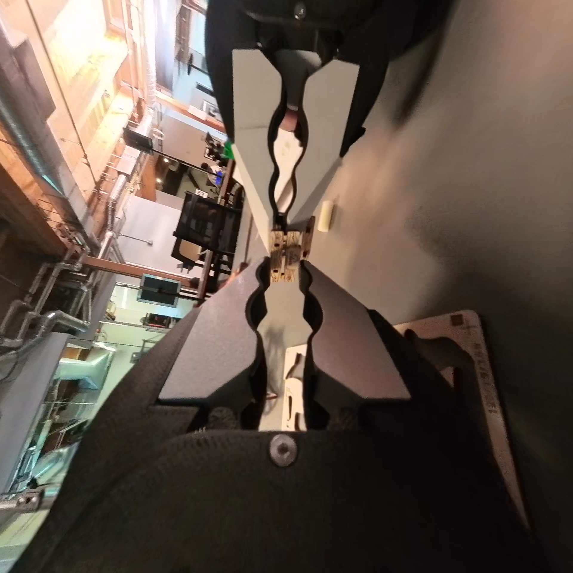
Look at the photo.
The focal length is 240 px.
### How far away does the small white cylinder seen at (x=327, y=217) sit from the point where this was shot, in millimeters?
217 millimeters

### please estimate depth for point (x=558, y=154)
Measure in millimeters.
82 millimeters

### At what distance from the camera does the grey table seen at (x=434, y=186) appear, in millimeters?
125 millimeters

